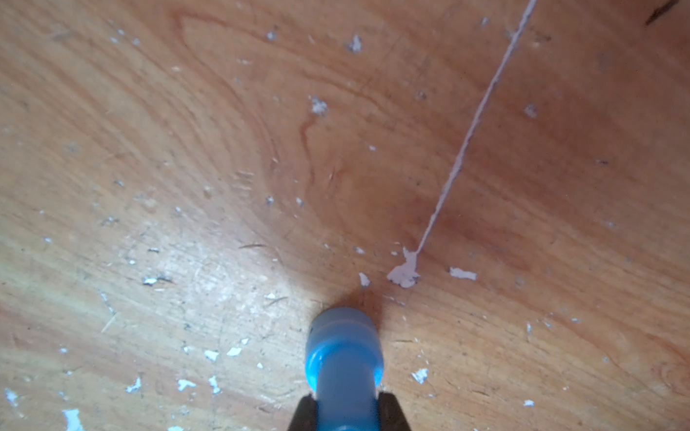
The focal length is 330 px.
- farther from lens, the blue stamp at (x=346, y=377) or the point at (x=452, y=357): The point at (x=452, y=357).
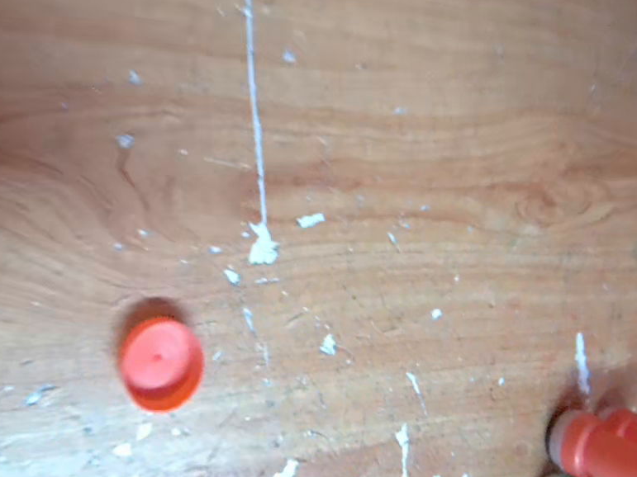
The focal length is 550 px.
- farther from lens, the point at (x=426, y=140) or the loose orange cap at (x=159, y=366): The point at (x=426, y=140).
